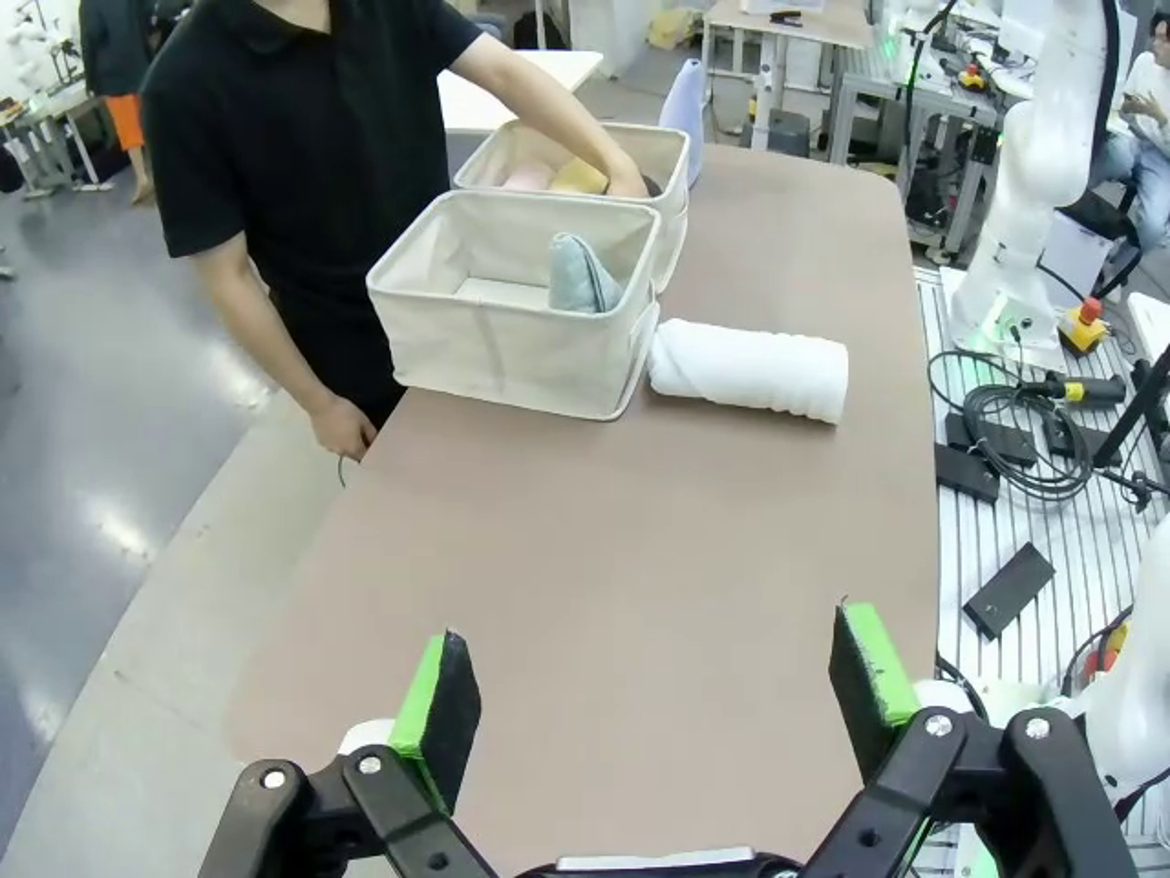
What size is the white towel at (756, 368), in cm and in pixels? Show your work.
Real span ≈ 20.4 cm
Endpoints: (653, 350), (846, 384)
Span in the image = √((846 - 653)² + (384 - 350)²) = 196 px
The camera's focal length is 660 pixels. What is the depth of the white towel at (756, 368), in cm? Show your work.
Depth = focal length × real span / span in the image = 660 × 20.4 / 196 = 68.7 cm
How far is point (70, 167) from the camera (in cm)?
327.6
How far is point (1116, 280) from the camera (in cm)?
209.5
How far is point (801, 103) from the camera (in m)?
2.959
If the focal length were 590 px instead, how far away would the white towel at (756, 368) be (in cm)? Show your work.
Depth = focal length × real span / span in the image = 590 × 20.4 / 196 = 61.4 cm
